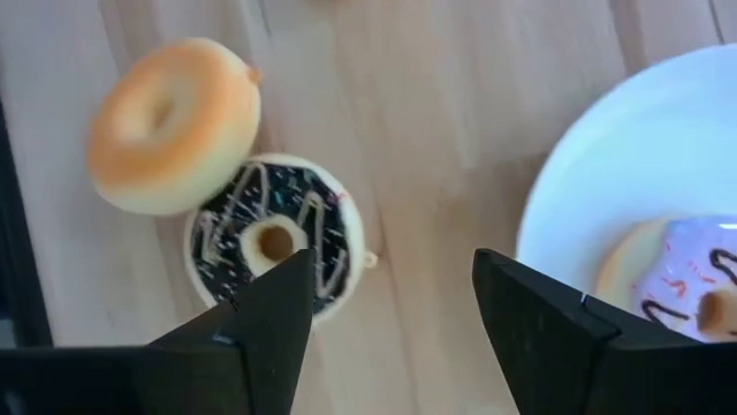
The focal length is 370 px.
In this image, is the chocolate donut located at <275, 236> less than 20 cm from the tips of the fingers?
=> Yes.
